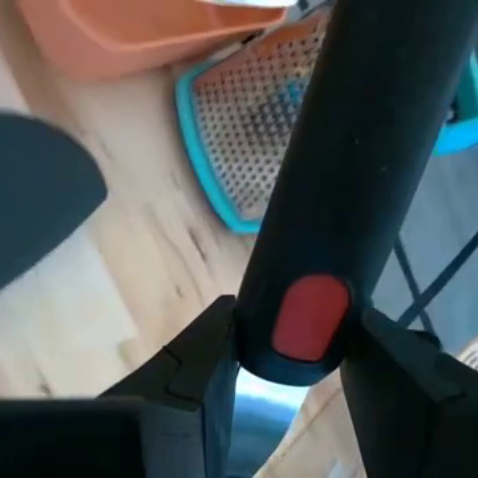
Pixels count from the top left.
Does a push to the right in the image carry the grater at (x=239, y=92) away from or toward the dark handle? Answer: Toward
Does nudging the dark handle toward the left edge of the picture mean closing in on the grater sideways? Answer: Yes
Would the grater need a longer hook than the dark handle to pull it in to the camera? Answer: Yes
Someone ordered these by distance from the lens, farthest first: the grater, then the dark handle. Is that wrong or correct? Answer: Correct
